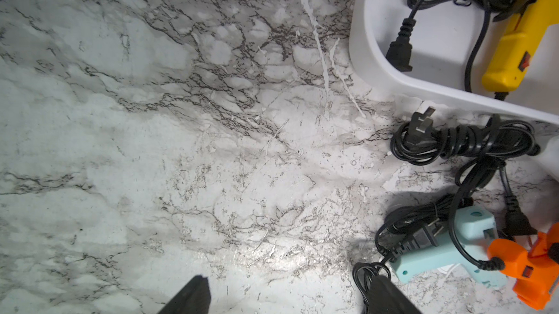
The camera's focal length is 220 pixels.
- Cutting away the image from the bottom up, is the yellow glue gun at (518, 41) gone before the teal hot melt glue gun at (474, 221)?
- no
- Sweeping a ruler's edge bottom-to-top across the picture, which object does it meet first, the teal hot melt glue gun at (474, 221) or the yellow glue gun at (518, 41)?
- the teal hot melt glue gun
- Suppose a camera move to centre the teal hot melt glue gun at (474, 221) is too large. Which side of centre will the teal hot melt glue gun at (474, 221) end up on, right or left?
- left
